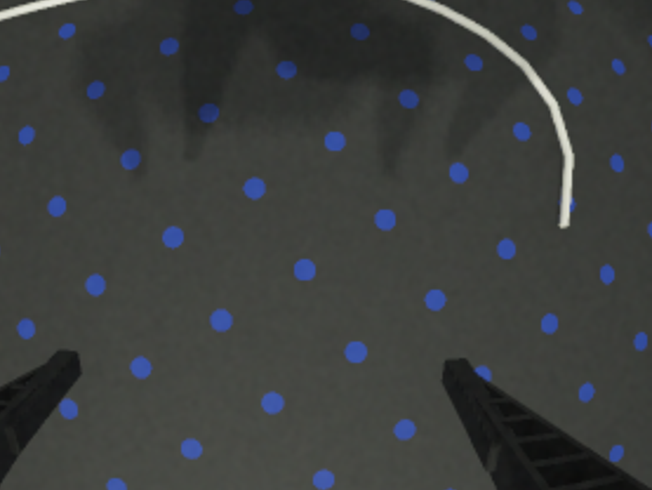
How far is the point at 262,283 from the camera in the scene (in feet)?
0.628

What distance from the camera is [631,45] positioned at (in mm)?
219

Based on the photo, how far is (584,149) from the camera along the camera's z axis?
209 millimetres

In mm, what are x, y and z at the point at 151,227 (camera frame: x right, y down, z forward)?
(-68, -6, 190)

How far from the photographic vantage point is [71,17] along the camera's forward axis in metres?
0.198

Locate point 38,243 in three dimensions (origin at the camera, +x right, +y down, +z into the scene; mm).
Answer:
(-117, 1, 186)

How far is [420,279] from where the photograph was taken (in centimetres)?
19.6

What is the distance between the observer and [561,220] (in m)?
0.201

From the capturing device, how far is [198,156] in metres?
0.195

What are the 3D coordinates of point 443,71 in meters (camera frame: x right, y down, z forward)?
(0.052, -0.074, 0.208)

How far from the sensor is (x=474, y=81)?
20.8 cm

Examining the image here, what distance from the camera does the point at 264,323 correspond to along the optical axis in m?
0.190
